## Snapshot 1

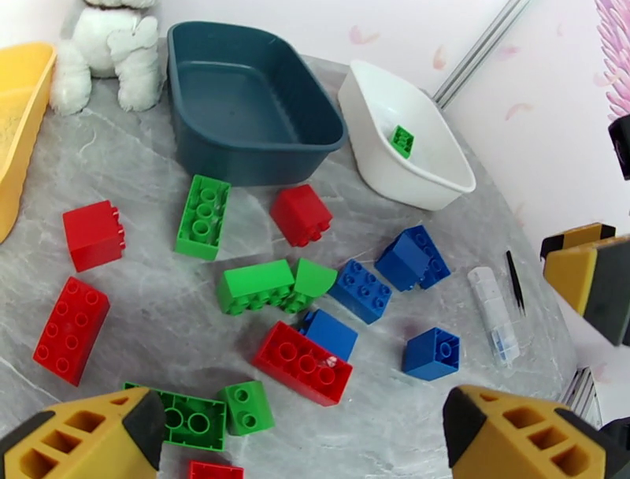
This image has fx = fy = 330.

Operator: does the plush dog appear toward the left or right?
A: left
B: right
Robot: A
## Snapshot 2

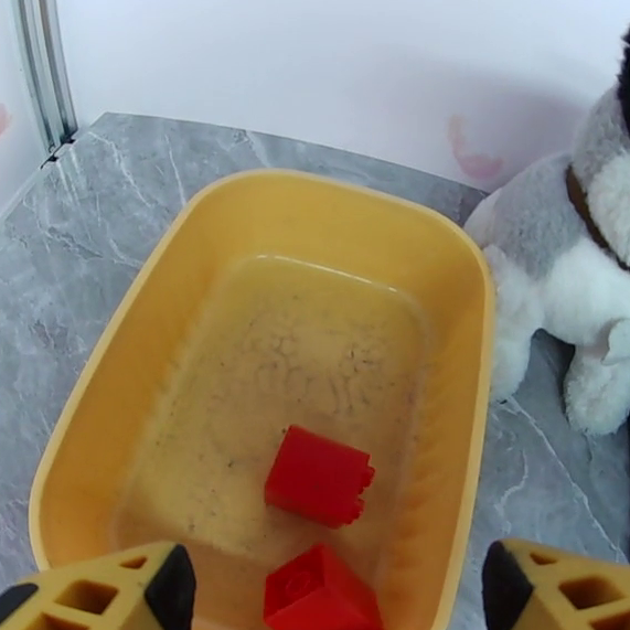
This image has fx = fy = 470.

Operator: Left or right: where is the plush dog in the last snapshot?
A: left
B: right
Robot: B
